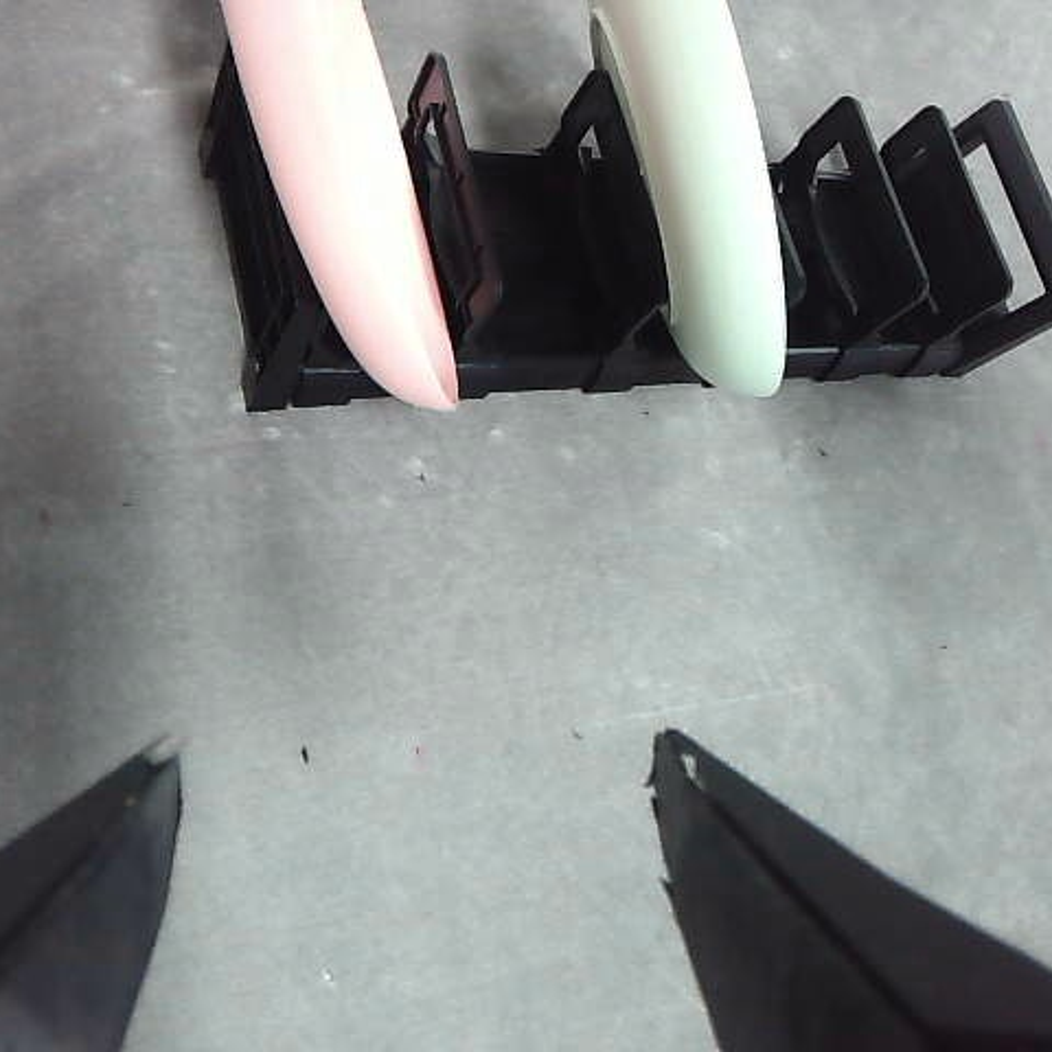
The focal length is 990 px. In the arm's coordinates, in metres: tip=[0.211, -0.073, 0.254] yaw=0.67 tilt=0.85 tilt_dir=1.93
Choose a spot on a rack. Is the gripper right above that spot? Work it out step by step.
Rack: pixel (535, 244)
Spot straight below the gripper: (188, 911)
Gap right in the image ~ 0.126 m
Gap up in the image ~ 0.288 m
Image right, in the arm's axes = (cos(yaw), sin(yaw)) = (cos(0.67), sin(0.67)) = (0.784, 0.621)
Image up, in the arm's axes = (-sin(yaw), cos(yaw)) = (-0.621, 0.784)
Move = gap right * image right + gap up * image up = 0.126 * (0.784, 0.621) + 0.288 * (-0.621, 0.784) = (-0.080, 0.304) m
Goal = tip + move = (0.211, -0.073) + (-0.080, 0.304) = (0.131, 0.231) m
Length of the move = sqrt((-0.080)**2 + 0.304**2) = 0.314 m
Lined up (within 0.02 m)? 0.314 >= 0.02, so no
